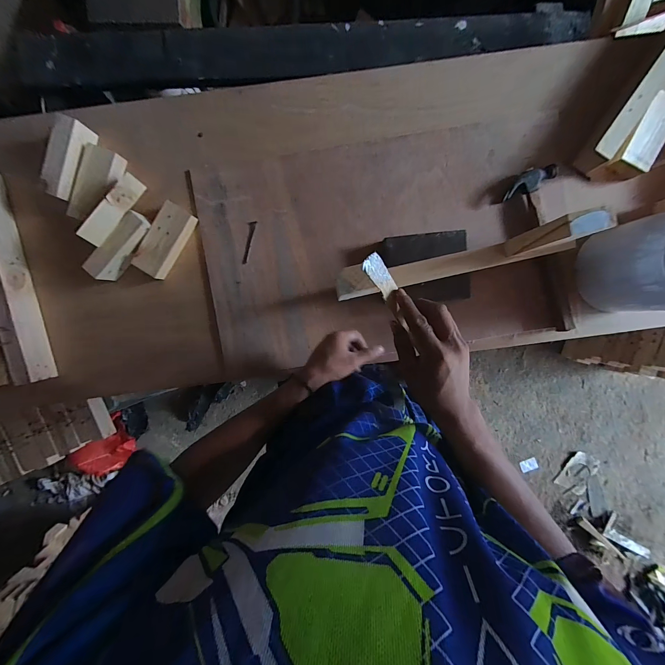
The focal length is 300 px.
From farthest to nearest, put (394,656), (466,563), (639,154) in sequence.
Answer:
(639,154) → (466,563) → (394,656)

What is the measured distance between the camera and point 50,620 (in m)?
0.172

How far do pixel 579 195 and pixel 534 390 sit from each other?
1.134 m

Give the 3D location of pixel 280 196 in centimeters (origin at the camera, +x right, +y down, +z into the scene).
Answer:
(-10.7, -27.8, 61.2)

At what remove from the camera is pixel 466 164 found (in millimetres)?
613

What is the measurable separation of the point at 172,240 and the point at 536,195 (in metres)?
0.736

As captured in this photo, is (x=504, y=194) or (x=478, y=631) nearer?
(x=478, y=631)

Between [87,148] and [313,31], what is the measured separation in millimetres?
505

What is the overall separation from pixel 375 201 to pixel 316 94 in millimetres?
241

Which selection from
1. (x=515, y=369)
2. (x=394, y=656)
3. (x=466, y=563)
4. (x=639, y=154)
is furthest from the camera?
(x=515, y=369)

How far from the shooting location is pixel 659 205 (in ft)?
1.960

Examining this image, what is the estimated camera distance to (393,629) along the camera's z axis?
0.151 metres

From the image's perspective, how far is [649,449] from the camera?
1475mm

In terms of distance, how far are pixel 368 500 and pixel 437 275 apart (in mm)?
450

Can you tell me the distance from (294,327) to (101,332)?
45.7cm

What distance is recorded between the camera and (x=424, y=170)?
60.7 cm

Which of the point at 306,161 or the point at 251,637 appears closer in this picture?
the point at 251,637

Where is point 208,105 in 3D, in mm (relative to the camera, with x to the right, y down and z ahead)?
(-247, -453, 595)

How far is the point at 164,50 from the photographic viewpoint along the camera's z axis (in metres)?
0.613

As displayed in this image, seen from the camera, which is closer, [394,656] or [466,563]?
[394,656]

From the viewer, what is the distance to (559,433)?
4.854ft

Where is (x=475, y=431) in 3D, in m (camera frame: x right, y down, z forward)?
(0.166, 0.115, 0.346)

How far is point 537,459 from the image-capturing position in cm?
149.1
